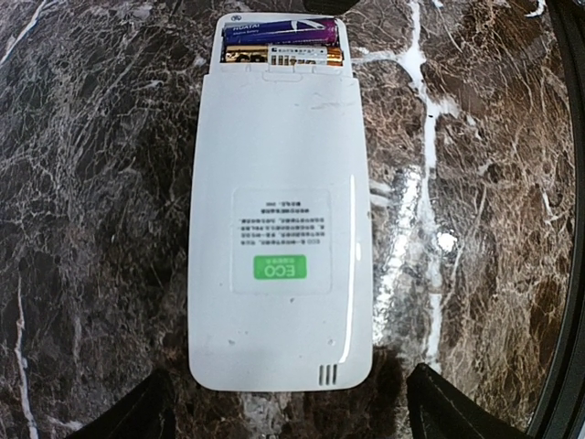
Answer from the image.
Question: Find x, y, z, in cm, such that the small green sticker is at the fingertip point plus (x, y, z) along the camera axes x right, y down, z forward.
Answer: [-0.7, -4.1, -0.5]

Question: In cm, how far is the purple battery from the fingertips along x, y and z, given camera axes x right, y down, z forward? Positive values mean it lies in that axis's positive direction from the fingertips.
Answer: [1.1, -12.4, 0.9]

